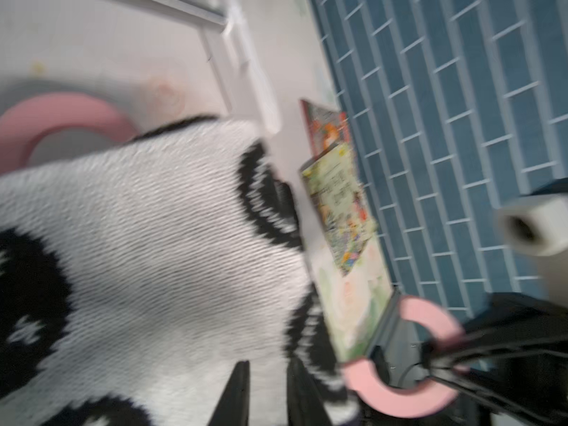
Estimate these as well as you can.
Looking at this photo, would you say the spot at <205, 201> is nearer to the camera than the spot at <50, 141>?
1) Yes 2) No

1) Yes

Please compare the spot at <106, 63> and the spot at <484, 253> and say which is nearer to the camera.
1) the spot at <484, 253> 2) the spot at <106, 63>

2) the spot at <106, 63>

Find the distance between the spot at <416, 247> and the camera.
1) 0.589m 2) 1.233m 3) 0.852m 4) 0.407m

1) 0.589m

